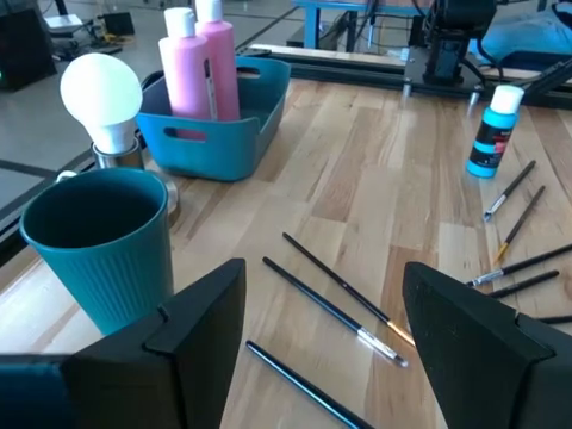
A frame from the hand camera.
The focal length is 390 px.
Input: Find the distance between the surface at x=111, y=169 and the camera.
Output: About 0.257 meters.
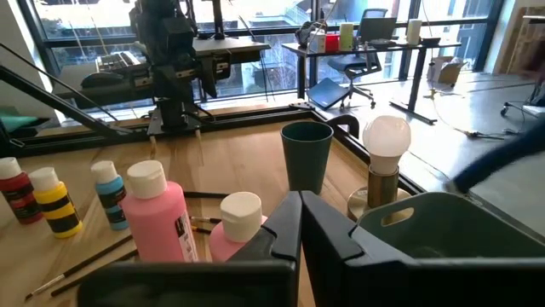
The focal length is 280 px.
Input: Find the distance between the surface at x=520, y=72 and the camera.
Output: About 4.219 meters.
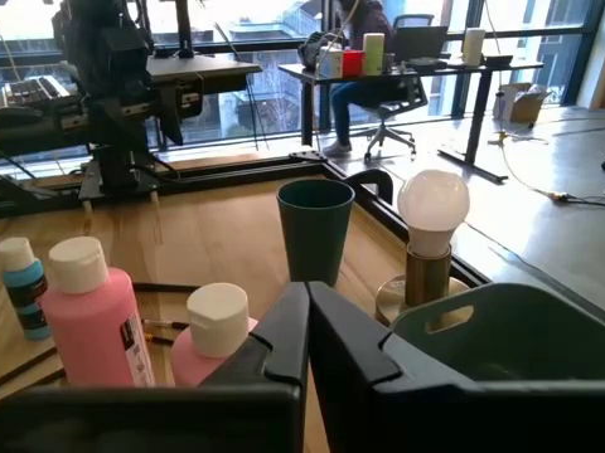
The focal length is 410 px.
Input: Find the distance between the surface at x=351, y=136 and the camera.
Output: About 3.532 meters.
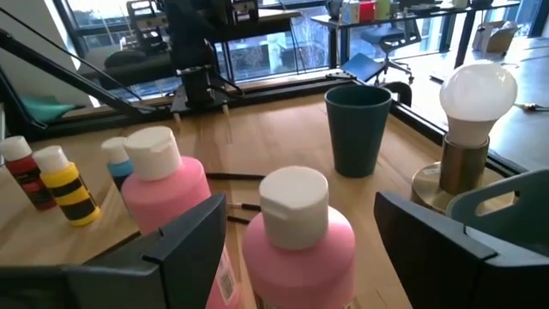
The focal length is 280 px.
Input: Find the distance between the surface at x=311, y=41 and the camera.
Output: About 3.504 meters.
